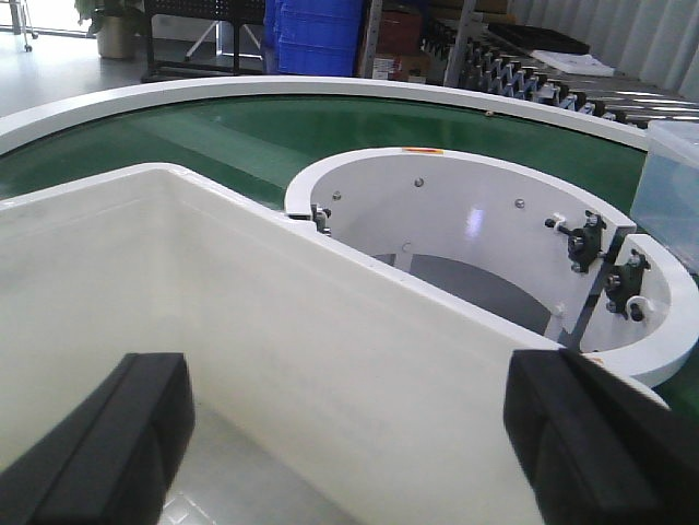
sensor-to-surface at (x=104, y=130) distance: 109.5 cm
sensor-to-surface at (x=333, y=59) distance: 313.5 cm
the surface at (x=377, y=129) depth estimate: 131.1 cm
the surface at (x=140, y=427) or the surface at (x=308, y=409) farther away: the surface at (x=308, y=409)
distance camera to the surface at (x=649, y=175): 96.3 cm
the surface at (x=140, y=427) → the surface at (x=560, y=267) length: 101.1 cm
